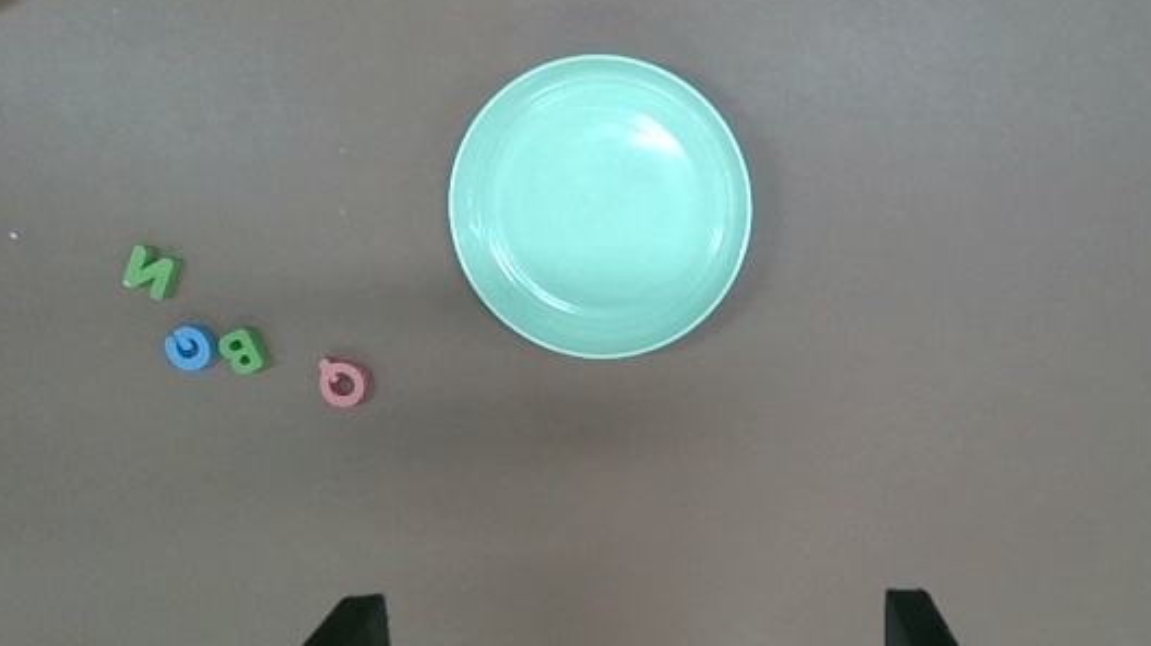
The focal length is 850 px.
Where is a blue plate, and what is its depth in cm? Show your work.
Location: (597, 179)
Edges: (492, 98), (708, 314)
Apparent span = √((708 - 492)² + (314 - 98)²) = 305 px
Actual span ≈ 19.8 cm
Distance from the camera = focal length × actual span / apparent span = 850 × 19.8 / 305 = 55.2 cm
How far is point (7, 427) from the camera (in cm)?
61.7
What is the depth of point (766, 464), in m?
0.603
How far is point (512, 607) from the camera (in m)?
0.629
